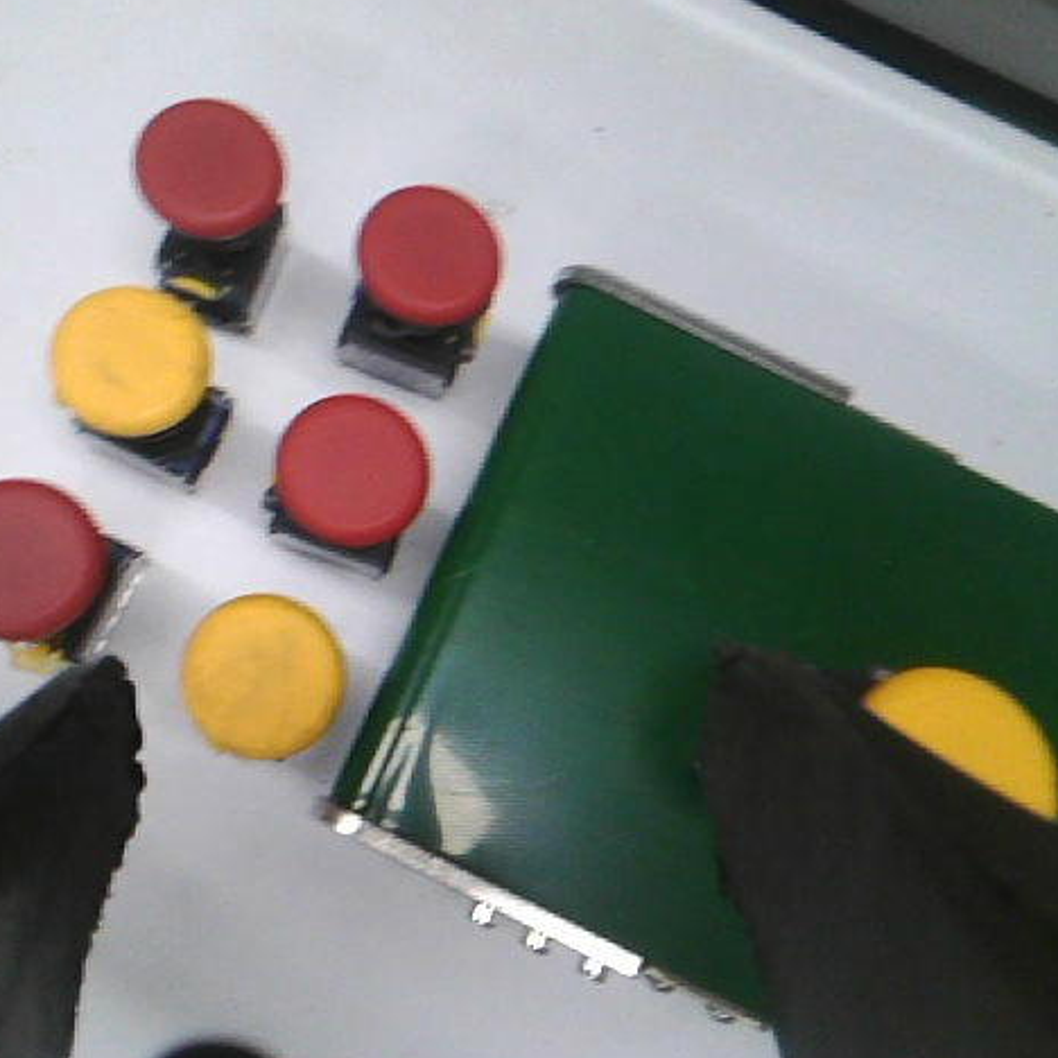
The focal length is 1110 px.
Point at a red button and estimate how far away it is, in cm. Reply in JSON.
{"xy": [209, 163], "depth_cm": 28.0}
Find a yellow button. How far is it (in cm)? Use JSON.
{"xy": [265, 677], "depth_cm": 25.4}
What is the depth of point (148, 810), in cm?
31.5
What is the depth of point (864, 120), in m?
0.392
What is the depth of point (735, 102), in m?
0.388
